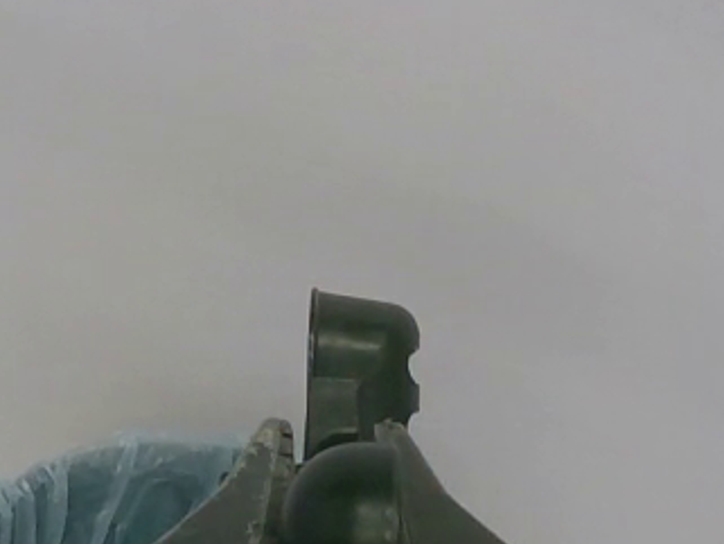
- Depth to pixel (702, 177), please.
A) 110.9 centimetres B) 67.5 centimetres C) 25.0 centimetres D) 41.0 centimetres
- D
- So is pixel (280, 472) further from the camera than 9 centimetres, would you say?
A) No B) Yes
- B
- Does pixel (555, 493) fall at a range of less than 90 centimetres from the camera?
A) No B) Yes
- B
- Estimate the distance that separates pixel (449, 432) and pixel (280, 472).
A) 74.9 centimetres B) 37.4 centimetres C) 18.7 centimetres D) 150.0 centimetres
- B
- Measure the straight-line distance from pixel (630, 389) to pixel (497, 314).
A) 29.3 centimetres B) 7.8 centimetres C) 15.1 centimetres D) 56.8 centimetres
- B
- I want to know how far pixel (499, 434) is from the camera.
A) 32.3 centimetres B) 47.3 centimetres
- B
